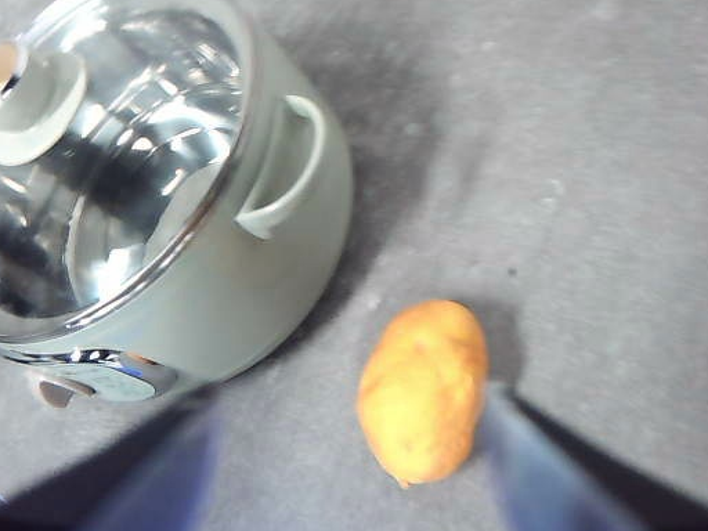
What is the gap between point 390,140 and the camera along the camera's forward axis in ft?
1.434

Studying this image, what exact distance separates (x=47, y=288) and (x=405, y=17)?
1.057ft

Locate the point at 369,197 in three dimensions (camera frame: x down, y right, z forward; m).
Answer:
(-0.047, 0.011, 0.427)

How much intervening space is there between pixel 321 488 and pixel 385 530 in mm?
45

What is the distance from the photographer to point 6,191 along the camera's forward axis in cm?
42.4

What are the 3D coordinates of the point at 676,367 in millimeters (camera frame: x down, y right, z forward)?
(51, 161, 311)

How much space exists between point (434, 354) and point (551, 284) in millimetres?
92

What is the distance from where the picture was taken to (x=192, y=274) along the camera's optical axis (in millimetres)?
304

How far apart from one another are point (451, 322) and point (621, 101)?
0.178 metres

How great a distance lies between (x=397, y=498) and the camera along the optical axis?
34.4 cm

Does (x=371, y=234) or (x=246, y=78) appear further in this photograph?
(x=371, y=234)

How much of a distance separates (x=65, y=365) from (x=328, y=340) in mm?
153

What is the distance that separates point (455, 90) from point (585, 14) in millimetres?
93

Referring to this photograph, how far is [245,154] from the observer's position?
303mm

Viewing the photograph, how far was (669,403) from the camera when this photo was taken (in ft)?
1.007

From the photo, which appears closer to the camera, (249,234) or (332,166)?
(249,234)

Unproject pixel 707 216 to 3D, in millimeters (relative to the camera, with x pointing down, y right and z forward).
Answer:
(-26, 186, 331)

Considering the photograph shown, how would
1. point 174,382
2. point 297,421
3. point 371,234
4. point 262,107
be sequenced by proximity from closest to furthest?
point 262,107 → point 174,382 → point 297,421 → point 371,234

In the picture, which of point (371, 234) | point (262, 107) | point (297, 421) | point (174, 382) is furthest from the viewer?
point (371, 234)

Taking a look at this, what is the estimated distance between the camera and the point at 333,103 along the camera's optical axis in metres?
0.472

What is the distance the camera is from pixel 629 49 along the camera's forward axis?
0.387m

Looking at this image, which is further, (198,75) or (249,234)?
(198,75)

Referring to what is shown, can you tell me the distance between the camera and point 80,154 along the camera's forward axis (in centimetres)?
45.0
